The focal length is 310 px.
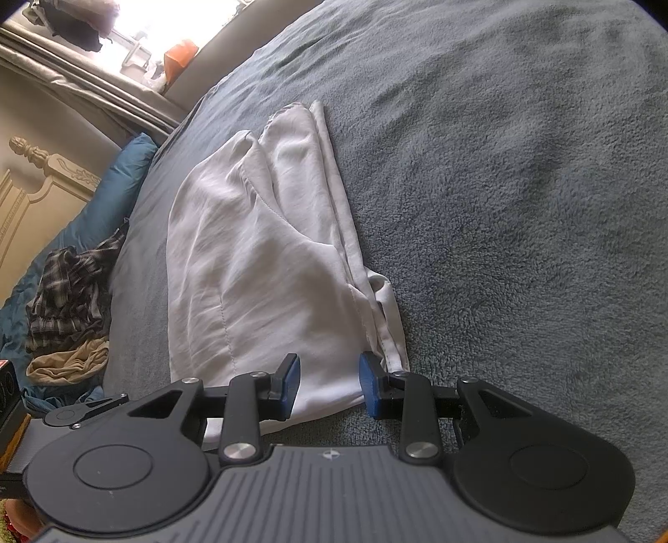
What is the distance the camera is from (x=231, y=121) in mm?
463

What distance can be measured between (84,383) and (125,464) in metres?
0.641

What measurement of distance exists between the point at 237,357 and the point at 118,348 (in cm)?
37.2

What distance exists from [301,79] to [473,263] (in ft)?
1.192

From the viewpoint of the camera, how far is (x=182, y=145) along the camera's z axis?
0.680m

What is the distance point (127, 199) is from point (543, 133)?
3.502 ft

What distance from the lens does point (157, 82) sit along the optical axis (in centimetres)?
134.4

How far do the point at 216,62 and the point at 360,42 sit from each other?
4.608 ft

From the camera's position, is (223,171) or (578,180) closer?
(578,180)

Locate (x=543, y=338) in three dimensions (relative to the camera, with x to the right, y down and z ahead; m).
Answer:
(0.087, 0.022, 0.106)

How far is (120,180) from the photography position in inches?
33.40

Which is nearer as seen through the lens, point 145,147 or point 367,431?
point 367,431

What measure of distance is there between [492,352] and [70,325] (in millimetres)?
773

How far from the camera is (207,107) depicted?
71.0cm

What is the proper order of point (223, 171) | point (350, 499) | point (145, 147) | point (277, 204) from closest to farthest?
point (350, 499) < point (277, 204) < point (223, 171) < point (145, 147)

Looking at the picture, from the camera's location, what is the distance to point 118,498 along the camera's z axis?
0.114ft

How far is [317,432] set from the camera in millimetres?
159

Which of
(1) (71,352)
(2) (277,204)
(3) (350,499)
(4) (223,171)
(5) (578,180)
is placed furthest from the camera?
(1) (71,352)

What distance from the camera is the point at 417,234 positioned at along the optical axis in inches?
6.38

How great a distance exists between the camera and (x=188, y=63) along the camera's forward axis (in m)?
1.228

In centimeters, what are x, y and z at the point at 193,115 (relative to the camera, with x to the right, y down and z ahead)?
(-43.6, -53.5, 80.2)

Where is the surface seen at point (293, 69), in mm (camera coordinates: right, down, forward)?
(-60, -339, 403)

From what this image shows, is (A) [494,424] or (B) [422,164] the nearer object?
(A) [494,424]
